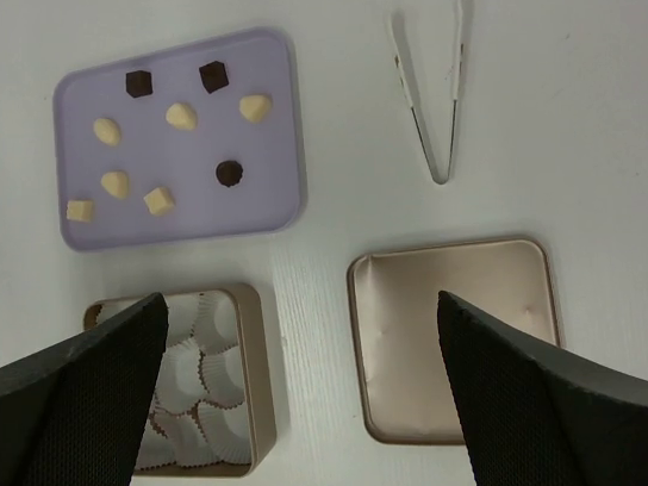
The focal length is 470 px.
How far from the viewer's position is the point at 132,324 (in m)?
0.12

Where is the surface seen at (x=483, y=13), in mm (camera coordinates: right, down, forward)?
(151, -218, 442)

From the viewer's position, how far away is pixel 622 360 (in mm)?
414

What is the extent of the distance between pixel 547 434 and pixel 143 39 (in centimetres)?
58.1

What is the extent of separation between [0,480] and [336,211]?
419 mm

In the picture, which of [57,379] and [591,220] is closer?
[57,379]

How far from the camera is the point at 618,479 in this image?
0.216 ft

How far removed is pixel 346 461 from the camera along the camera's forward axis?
474mm

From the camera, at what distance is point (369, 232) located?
1.535ft

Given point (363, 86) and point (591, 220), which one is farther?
point (363, 86)

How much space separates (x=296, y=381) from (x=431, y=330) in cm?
15.0

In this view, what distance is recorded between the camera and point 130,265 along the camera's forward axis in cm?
53.6

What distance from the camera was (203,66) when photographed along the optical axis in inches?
20.11

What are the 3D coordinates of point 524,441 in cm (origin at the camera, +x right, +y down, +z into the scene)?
(3.9, 3.8, 9.2)

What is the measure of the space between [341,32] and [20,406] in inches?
18.70

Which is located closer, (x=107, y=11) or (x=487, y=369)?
(x=487, y=369)

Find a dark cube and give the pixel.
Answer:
[213, 75]

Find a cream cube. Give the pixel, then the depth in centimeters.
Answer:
[159, 200], 51.2 centimeters

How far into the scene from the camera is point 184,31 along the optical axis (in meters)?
0.52
